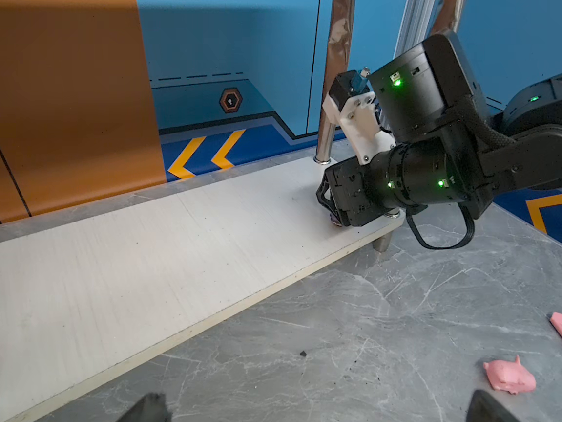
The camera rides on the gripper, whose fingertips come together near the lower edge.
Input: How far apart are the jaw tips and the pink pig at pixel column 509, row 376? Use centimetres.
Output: 34.9 centimetres.
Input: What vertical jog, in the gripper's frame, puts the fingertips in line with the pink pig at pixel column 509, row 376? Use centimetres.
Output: Down: 21.0 centimetres.
